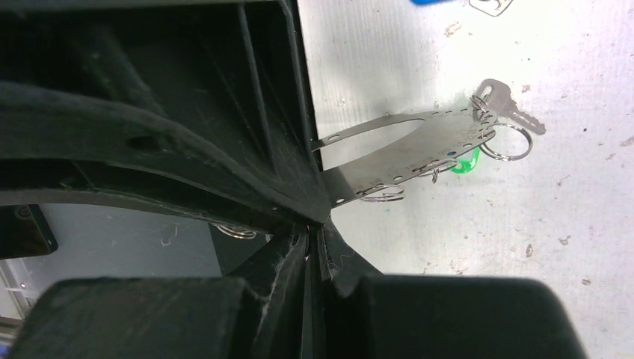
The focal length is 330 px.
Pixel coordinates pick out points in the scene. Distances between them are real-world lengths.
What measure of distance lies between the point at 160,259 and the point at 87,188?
0.349m

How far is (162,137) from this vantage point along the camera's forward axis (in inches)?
2.40

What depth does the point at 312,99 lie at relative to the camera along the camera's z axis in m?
0.267

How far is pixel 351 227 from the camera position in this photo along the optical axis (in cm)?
29.2

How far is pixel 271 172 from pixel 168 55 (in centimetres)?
4.2

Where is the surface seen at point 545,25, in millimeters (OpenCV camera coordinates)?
(145, -96, 201)

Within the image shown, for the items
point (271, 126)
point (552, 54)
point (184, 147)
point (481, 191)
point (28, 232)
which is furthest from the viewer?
point (28, 232)

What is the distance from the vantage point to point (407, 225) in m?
0.274

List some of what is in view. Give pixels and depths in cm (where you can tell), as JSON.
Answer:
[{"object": "keyring", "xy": [436, 169]}, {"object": "small split ring", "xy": [514, 143]}, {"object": "blue key", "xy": [428, 1]}, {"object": "green key", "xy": [467, 164], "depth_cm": 24.3}, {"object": "silver key", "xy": [502, 107], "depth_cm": 22.3}]

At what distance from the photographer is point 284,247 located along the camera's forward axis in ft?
0.321

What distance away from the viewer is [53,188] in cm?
7.5

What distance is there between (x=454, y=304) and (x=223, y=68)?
82 millimetres

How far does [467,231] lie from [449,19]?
158 millimetres

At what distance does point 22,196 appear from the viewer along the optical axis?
0.246 ft

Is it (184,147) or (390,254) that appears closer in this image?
(184,147)

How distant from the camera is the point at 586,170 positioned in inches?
8.59

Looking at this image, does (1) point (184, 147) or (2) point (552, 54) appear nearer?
(1) point (184, 147)

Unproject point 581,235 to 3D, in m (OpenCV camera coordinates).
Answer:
(0.193, 0.041, 0.232)
